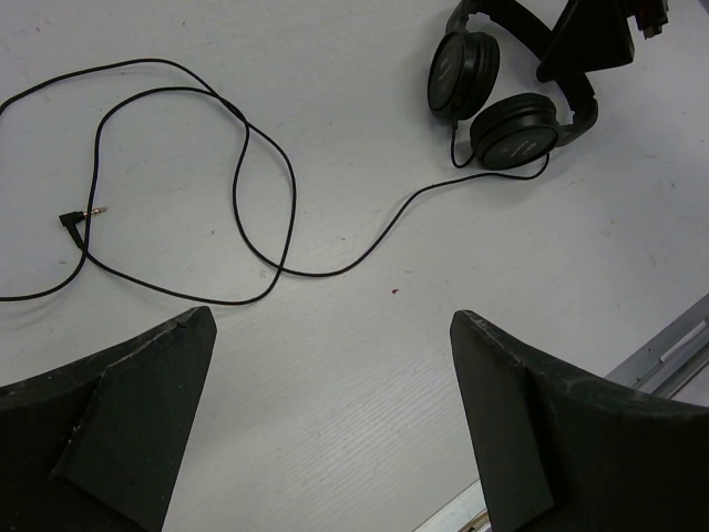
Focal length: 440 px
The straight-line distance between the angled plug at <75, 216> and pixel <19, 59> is 5.0 inches.
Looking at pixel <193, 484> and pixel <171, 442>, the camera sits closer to pixel <171, 442>.
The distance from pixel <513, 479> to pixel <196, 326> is 3.8 inches.
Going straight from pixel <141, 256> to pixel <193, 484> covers 5.9 inches.
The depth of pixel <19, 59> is 11.9 inches.
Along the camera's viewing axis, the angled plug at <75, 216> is 11.1 inches out.
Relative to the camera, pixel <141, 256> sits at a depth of 11.4 inches.
